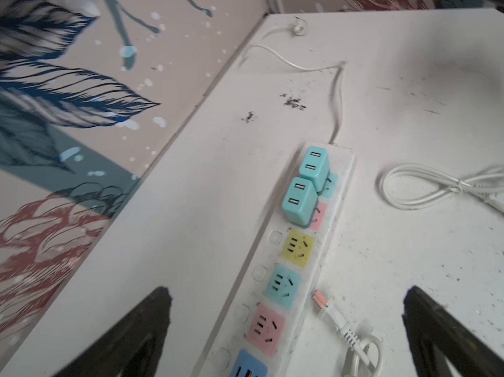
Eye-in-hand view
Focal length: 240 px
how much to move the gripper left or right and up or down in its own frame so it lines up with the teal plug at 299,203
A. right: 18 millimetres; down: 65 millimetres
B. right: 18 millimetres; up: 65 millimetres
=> A
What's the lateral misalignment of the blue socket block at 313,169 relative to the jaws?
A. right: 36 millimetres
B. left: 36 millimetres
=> A
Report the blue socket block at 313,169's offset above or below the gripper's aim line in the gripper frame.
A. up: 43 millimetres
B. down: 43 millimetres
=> B
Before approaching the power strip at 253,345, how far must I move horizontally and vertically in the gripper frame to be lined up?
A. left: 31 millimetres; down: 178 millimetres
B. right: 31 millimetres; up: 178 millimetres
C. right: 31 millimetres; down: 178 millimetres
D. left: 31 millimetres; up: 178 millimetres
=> A
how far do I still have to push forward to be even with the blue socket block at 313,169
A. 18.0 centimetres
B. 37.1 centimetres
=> A
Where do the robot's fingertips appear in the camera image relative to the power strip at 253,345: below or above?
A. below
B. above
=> B
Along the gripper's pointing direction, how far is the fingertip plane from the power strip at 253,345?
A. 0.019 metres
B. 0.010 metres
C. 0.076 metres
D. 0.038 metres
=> C
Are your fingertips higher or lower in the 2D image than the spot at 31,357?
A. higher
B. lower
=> A
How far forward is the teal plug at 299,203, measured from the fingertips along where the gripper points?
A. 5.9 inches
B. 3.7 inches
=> A
